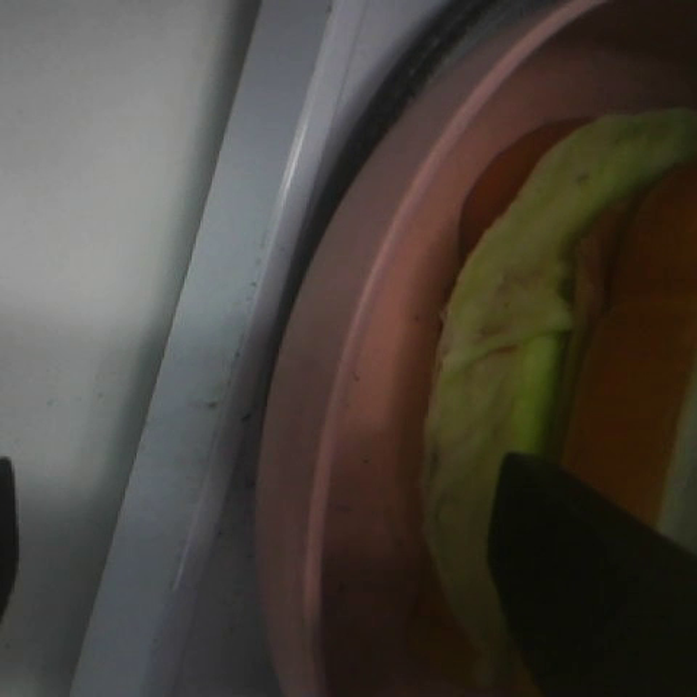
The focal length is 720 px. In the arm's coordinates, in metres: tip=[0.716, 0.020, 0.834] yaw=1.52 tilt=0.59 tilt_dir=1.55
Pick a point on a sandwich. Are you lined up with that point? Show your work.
Sandwich: pixel (546, 407)
Going straight down, the gripper lands at: (73, 354)
Error right in the image: about 0.077 m
Error up in the image: about -0.002 m
Image right, in the arm's axes = (cos(yaw), sin(yaw)) = (cos(1.52), sin(1.52)) = (0.051, 0.999)
Image up, in the arm's axes = (-sin(yaw), cos(yaw)) = (-0.999, 0.051)
Move = error right * image right + error up * image up = 0.077 * (0.051, 0.999) + (-0.002) * (-0.999, 0.051) = (0.006, 0.077) m
New position = tip + move = (0.716, 0.020) + (0.006, 0.077) = (0.722, 0.097) m
Distance to move = sqrt(0.006^2 + 0.077^2) = 0.077 m
Lined up (within 0.02 m)? 0.077 >= 0.02, so no
